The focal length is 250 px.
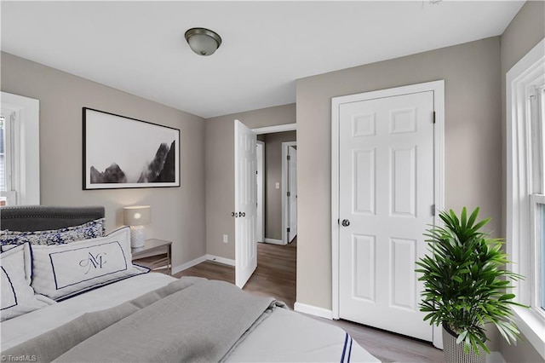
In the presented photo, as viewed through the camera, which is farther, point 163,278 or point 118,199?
point 118,199

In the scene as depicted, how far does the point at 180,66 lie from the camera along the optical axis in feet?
7.40

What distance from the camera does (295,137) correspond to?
5.10m

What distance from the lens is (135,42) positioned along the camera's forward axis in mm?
1860

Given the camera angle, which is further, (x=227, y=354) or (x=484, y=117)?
(x=484, y=117)

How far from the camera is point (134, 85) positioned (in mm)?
2734

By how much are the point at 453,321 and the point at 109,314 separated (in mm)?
1829

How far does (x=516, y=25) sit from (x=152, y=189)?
3.71 metres

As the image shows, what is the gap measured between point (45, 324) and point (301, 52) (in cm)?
232

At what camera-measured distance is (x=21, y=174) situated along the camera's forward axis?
6.88 feet

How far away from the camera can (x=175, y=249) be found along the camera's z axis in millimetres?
3572

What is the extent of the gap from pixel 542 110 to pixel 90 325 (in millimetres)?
2599

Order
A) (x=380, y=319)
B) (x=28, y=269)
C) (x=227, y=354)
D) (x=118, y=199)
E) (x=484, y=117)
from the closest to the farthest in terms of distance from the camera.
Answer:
(x=227, y=354), (x=28, y=269), (x=484, y=117), (x=380, y=319), (x=118, y=199)

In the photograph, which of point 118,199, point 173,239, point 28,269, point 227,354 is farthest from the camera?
point 173,239

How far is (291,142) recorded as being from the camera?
5.18m

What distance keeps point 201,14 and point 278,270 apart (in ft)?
10.6

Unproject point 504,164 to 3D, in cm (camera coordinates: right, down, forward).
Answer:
(162, -12, 174)

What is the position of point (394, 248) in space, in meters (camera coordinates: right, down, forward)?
(1.04, 0.57, 2.12)

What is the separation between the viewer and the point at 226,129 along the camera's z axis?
394cm

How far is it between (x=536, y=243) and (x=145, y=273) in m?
2.61

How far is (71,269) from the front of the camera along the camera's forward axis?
1.53 m

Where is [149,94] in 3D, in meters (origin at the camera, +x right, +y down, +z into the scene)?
(-1.48, -1.05, 3.01)

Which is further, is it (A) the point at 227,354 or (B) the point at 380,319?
(B) the point at 380,319
